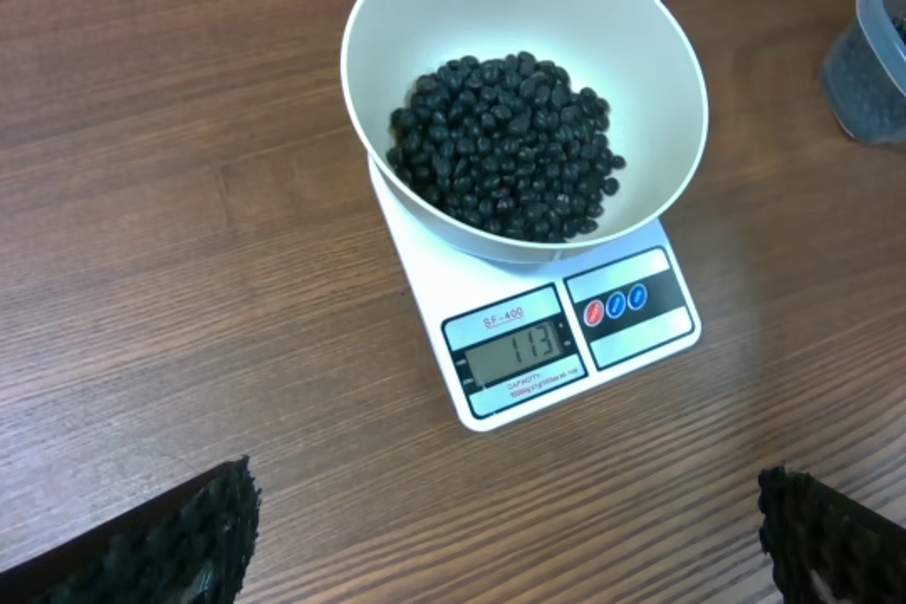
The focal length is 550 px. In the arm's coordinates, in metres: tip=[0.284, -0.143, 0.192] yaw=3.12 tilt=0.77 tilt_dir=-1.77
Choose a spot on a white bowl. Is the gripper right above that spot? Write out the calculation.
White bowl: at (614, 41)
Going straight down, the gripper lands at: (454, 479)
Error right in the image ≈ 0.073 m
Error up in the image ≈ 0.228 m
Image right, in the arm's axes = (cos(yaw), sin(yaw)) = (cos(3.12), sin(3.12)) = (-1.000, 0.022)
Image up, in the arm's axes = (-sin(yaw), cos(yaw)) = (-0.022, -1.000)
Move = error right × image right + error up × image up = 0.073 × (-1.000, 0.022) + 0.228 × (-0.022, -1.000) = (-0.078, -0.226) m
Target = tip + move = (0.284, -0.143) + (-0.078, -0.226) = (0.206, -0.369) m
Length of the move = √((-0.078)² + (-0.226)²) = 0.239 m
Lined up (within 0.02 m)? 0.239 ≥ 0.02, so no
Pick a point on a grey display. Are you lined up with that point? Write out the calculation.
Grey display: at (529, 346)
Going straight down, the gripper lands at: (454, 479)
Error right in the image ≈ 0.037 m
Error up in the image ≈ 0.069 m
Image right, in the arm's axes = (cos(yaw), sin(yaw)) = (cos(3.12), sin(3.12)) = (-1.000, 0.022)
Image up, in the arm's axes = (-sin(yaw), cos(yaw)) = (-0.022, -1.000)
Move = error right × image right + error up × image up = 0.037 × (-1.000, 0.022) + 0.069 × (-0.022, -1.000) = (-0.039, -0.068) m
Target = tip + move = (0.284, -0.143) + (-0.039, -0.068) = (0.245, -0.211) m
Length of the move = √((-0.039)² + (-0.068)²) = 0.078 m
Lined up (within 0.02 m)? 0.078 ≥ 0.02, so no
